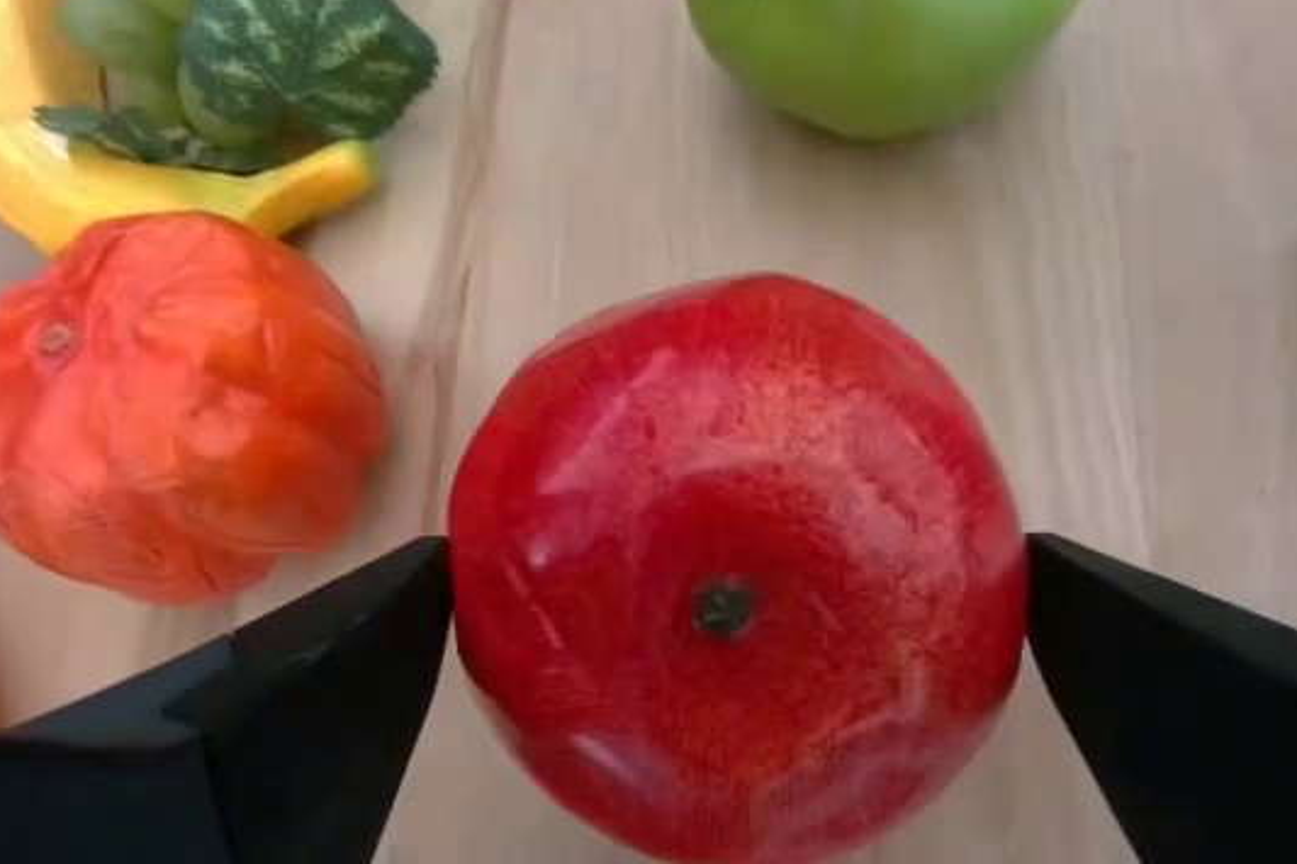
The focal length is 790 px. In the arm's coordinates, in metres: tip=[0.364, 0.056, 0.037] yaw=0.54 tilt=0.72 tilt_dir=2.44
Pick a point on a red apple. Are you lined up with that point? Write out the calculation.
Red apple: pixel (736, 565)
Where the gripper would land if lowered straight down: (731, 564)
Error right in the image ≈ 0.005 m
Error up in the image ≈ -0.004 m
Image right, in the arm's axes = (cos(yaw), sin(yaw)) = (cos(0.54), sin(0.54)) = (0.858, 0.514)
Image up, in the arm's axes = (-sin(yaw), cos(yaw)) = (-0.514, 0.858)
Move = error right * image right + error up * image up = 0.005 * (0.858, 0.514) + (-0.004) * (-0.514, 0.858) = (0.006, -0.001) m
New position = tip + move = (0.364, 0.056) + (0.006, -0.001) = (0.370, 0.055) m
Distance to move = sqrt(0.006^2 + (-0.001)^2) = 0.006 m
Lined up (within 0.02 m)? 0.006 < 0.02, so yes
